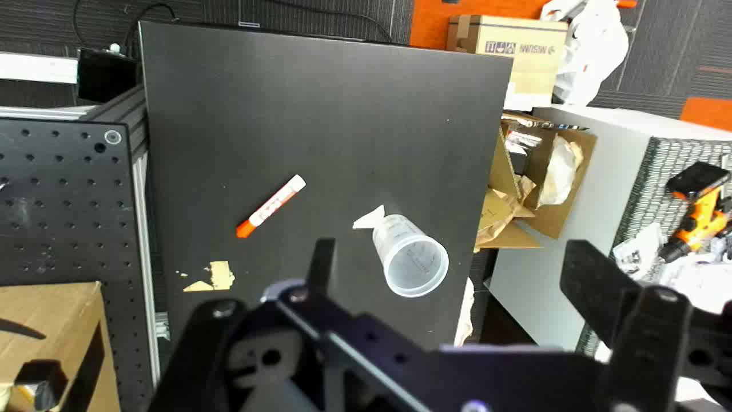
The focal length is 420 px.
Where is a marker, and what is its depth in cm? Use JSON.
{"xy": [270, 206], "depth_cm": 60.5}
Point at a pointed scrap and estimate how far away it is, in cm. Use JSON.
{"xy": [369, 219], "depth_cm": 66.7}
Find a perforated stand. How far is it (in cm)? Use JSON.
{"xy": [69, 191], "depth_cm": 44.7}
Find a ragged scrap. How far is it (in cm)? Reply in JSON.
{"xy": [221, 276], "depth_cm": 63.7}
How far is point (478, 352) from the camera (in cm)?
9.7
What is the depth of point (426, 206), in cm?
68.5
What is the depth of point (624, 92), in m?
1.540
